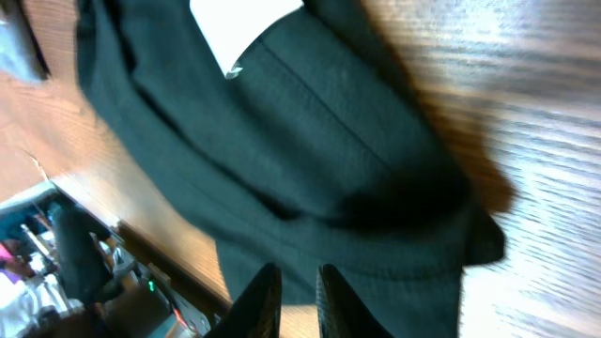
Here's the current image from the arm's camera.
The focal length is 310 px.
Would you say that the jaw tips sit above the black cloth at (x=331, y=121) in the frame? No.
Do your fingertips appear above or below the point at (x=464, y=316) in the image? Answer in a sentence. In the image, the fingertips are above the point at (x=464, y=316).
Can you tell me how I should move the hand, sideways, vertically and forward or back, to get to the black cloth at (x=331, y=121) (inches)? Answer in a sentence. Move the gripper 0.5 inches to the right, 1.6 inches up and 1.6 inches forward.
